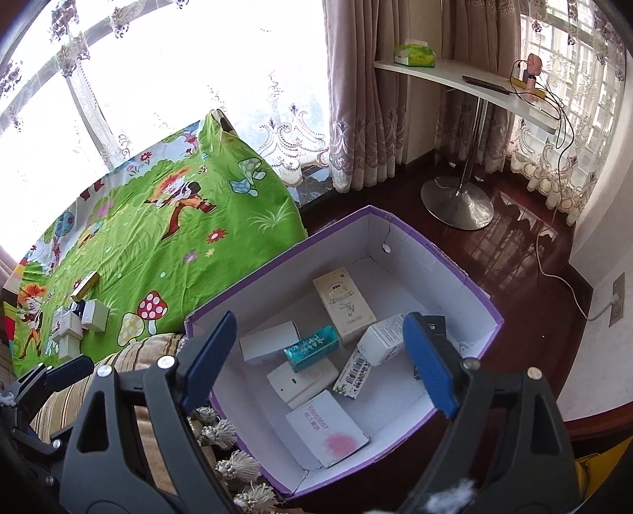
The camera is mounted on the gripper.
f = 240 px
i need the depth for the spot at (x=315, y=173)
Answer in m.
Close to 1.253m.
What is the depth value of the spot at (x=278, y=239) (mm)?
I'd estimate 333mm.
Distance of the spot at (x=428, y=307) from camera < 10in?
No.
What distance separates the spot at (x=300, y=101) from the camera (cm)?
Its depth is about 87.8cm.
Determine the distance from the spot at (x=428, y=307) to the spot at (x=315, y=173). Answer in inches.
It's about 41.2in.
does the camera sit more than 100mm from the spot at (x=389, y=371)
Yes.
